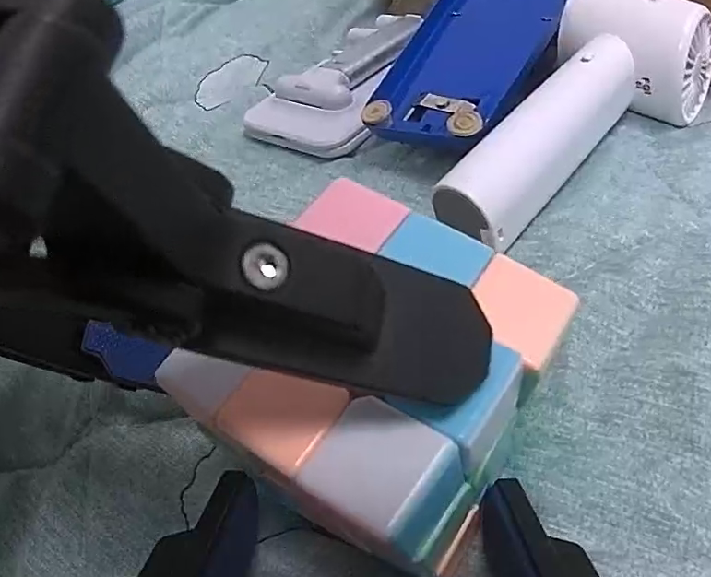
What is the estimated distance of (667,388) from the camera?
0.410ft

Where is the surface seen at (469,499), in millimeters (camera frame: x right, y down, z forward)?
(21, 38, 97)

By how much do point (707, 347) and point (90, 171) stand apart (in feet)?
0.48

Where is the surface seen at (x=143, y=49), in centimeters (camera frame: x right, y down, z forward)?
(-15.7, -18.0, 37.4)

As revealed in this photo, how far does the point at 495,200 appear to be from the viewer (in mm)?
151

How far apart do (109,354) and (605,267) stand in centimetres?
13.6

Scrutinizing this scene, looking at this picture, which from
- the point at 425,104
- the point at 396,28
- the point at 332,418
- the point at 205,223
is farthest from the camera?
the point at 396,28

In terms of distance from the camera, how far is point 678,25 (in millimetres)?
163

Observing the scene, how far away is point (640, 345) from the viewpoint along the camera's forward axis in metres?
0.14

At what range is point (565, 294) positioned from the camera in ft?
0.34

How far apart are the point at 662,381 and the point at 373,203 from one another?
0.277 ft

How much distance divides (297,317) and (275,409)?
1.17 inches

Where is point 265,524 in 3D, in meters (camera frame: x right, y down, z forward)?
(-0.021, 0.055, 0.124)

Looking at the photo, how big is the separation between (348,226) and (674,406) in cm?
9.0

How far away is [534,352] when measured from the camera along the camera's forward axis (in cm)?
9.9

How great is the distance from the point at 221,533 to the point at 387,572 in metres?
0.04

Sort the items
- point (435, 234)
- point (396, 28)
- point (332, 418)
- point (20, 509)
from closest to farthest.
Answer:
point (332, 418), point (435, 234), point (20, 509), point (396, 28)

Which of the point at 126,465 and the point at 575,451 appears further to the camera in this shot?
the point at 126,465

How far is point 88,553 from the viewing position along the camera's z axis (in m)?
0.13

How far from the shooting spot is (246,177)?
22.5cm

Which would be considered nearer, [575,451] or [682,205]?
[575,451]

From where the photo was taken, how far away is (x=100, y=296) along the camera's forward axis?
0.199 feet

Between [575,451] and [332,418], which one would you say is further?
[575,451]
